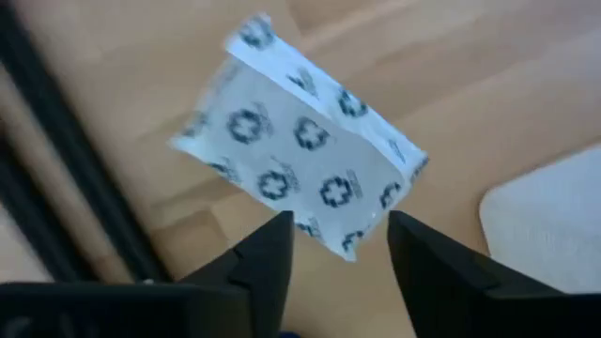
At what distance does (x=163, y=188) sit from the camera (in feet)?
0.860

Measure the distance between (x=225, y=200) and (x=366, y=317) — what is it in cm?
18.2

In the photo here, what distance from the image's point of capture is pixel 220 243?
0.275 metres

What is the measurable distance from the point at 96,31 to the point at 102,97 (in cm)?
5.1

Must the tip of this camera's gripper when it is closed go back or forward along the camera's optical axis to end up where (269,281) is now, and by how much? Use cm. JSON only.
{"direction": "back", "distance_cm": 3.8}

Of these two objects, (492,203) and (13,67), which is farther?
(492,203)

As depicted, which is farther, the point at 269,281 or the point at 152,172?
the point at 152,172

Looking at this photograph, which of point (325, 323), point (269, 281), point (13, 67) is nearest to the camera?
point (269, 281)

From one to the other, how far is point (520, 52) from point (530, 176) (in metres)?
0.120

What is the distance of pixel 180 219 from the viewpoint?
26.7 centimetres

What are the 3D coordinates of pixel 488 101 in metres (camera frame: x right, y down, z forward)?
(0.175, -0.066, 0.284)

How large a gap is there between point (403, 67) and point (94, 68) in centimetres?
26.0

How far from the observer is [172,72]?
0.250 meters

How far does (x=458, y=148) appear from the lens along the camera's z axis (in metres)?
0.287

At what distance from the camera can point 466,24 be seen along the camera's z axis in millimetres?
272

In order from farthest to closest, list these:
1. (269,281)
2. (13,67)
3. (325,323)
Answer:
(325,323)
(13,67)
(269,281)

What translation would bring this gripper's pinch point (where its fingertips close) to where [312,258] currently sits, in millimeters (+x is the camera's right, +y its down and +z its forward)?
(-2, 63, 178)

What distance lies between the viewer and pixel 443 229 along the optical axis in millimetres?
297

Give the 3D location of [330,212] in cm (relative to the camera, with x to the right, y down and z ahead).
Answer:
(2.4, 3.7, 27.3)

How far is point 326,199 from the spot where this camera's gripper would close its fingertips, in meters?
0.161

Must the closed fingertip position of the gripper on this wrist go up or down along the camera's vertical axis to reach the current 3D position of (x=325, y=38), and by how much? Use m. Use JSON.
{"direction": "up", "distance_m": 0.134}

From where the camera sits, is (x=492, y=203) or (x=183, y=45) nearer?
(x=183, y=45)

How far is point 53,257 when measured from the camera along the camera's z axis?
249 mm

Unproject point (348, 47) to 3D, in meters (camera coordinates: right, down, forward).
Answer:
(0.040, -0.109, 0.264)

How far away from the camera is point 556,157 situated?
30.0cm

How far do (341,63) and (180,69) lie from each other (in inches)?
5.36

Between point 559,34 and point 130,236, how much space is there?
42.9cm
